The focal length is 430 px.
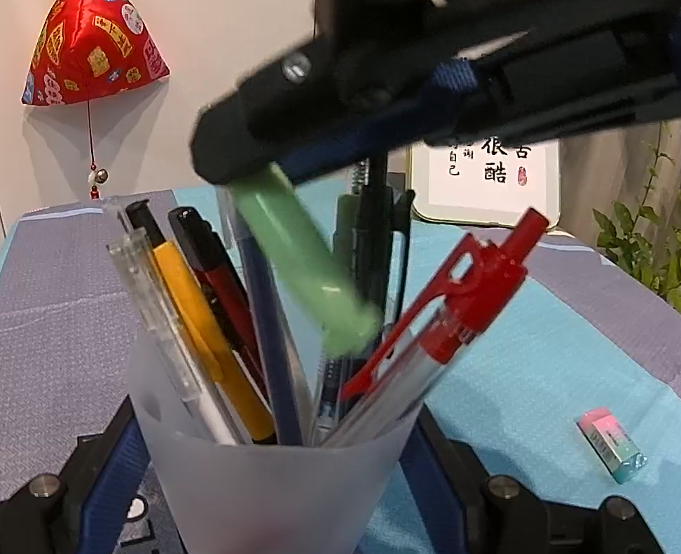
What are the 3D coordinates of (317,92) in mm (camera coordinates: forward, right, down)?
(65, -3, -30)

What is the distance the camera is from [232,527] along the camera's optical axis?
0.309ft

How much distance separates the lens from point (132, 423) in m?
0.093

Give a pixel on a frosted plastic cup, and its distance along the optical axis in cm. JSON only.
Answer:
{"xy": [277, 506], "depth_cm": 8.9}

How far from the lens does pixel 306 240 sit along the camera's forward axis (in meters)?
0.088

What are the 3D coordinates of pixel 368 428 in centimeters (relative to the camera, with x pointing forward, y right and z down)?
(9.0, 0.7, 3.3)

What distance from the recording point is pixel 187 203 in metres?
0.402

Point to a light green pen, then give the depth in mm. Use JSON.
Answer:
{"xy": [309, 268], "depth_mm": 87}

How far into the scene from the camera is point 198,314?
0.102m

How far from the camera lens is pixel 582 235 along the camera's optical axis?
86.1 cm

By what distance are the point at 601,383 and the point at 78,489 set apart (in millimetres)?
288

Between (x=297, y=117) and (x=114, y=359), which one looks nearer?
(x=297, y=117)

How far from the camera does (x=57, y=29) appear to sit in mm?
342

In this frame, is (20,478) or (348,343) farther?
(20,478)

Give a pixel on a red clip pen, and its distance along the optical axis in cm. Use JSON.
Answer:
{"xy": [459, 310], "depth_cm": 7.5}

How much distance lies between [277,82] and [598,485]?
0.226 m

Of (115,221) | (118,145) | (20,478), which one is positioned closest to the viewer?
(20,478)

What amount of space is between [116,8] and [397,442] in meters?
0.539

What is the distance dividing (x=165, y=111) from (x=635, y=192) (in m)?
0.897

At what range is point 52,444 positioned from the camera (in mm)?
152
